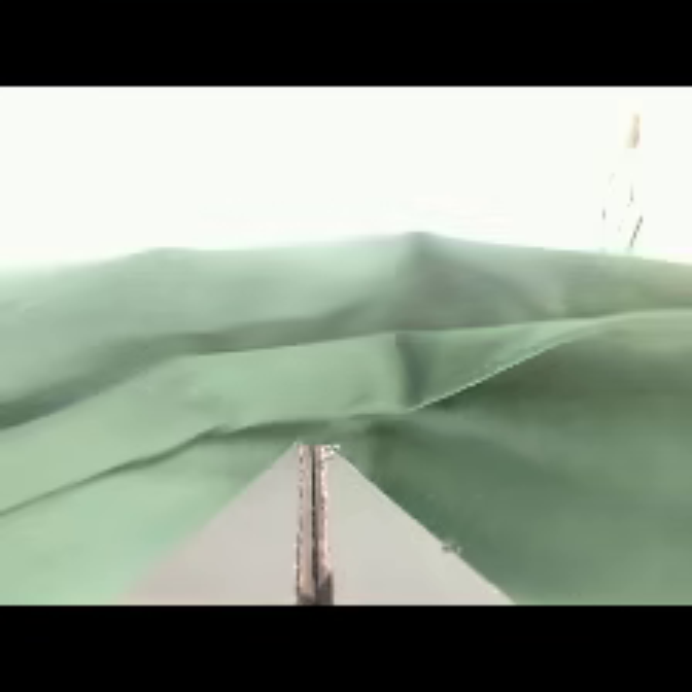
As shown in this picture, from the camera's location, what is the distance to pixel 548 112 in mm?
435

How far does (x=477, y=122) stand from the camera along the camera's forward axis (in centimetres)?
38.9

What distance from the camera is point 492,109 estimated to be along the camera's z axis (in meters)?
0.396

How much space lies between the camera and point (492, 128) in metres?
0.400
